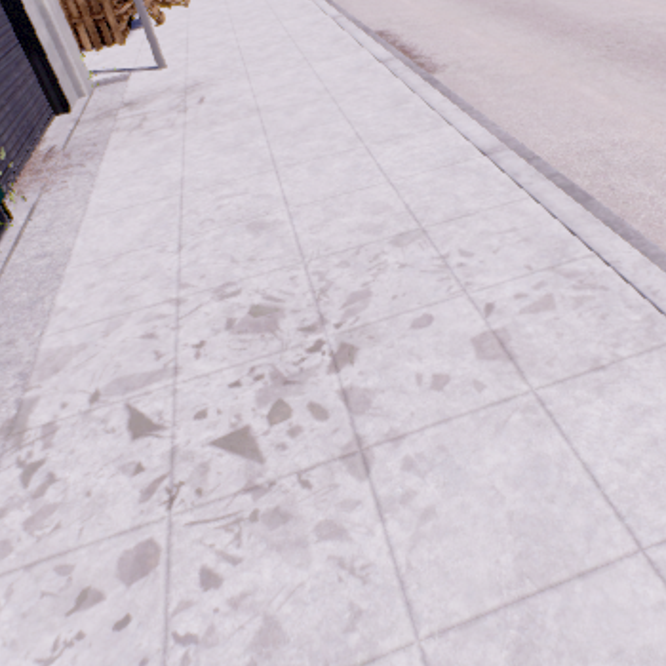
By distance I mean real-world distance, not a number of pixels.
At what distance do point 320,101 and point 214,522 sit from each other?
777 centimetres

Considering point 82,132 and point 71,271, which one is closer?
point 71,271

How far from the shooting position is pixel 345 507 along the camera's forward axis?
389cm

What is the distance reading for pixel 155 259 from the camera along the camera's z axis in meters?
6.82

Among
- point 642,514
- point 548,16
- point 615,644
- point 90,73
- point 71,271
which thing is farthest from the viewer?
point 90,73

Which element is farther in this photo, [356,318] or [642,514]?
[356,318]

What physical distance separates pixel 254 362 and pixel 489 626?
2708 mm

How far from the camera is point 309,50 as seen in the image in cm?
1280

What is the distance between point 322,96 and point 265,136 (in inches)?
66.7

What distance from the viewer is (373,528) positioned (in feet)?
12.3

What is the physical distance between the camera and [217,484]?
4.27 meters

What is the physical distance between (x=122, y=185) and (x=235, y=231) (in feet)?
8.79

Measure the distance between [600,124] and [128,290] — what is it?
6.34 meters

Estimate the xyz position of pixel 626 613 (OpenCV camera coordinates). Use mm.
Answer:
(1450, 1347, 3031)

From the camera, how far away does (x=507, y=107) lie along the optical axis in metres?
8.85

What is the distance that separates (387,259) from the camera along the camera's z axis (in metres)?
5.85

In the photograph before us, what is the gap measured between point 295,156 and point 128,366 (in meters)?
4.08

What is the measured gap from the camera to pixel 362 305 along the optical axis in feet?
17.6

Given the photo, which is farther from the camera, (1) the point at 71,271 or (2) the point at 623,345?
(1) the point at 71,271

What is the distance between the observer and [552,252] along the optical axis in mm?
5345

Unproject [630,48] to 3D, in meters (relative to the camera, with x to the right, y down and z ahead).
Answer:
(5.37, -5.13, 9.83)

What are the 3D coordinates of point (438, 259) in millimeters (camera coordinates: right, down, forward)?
(1019, -720, 5654)

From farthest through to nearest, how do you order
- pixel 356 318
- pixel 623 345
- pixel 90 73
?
pixel 90 73, pixel 356 318, pixel 623 345
